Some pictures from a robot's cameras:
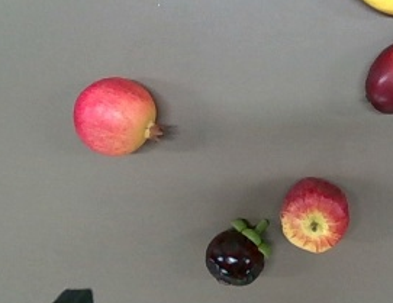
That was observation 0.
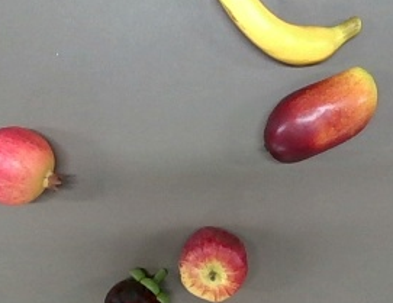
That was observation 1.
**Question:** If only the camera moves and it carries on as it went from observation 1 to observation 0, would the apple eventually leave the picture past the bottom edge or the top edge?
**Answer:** The top edge.

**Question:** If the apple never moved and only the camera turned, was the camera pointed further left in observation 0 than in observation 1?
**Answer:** Yes.

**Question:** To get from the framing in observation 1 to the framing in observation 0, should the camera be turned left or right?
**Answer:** Left.

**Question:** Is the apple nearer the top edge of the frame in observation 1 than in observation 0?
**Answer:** No.

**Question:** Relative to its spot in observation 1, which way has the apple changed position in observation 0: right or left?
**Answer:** Right.

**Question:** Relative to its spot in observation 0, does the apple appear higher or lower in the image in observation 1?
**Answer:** Lower.

